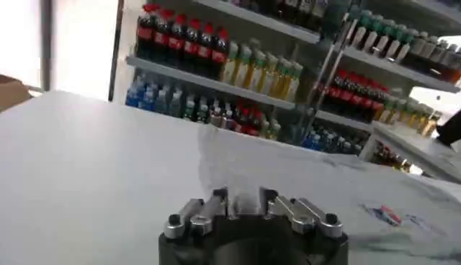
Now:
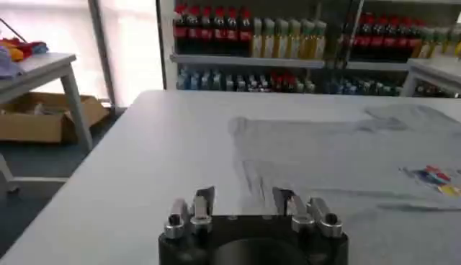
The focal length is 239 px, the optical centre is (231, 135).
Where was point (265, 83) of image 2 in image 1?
[229, 113]
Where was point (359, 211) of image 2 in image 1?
out of view
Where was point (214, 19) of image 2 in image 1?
[187, 29]
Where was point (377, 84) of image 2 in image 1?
[339, 138]
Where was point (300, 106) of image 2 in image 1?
[273, 159]
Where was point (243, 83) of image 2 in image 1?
[205, 107]
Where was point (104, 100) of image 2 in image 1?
[33, 88]
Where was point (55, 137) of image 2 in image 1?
out of view
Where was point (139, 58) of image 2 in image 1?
[92, 51]
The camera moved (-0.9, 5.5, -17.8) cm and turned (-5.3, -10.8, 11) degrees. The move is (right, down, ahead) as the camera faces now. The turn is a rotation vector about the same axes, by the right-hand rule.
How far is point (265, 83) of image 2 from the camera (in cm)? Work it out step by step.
Match in image 1: (229, 113)
Lens distortion: small
Without the rotation = (229, 113) rotated by (5.3, 10.8, -11) degrees = (268, 86)
Parallax in x = 268 - 265 = 3 px, too small to triangulate
Depth ~ 143.1 cm
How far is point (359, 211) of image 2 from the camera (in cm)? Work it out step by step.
Match in image 1: out of view, so can't triangulate
Depth ~ 29.8 cm
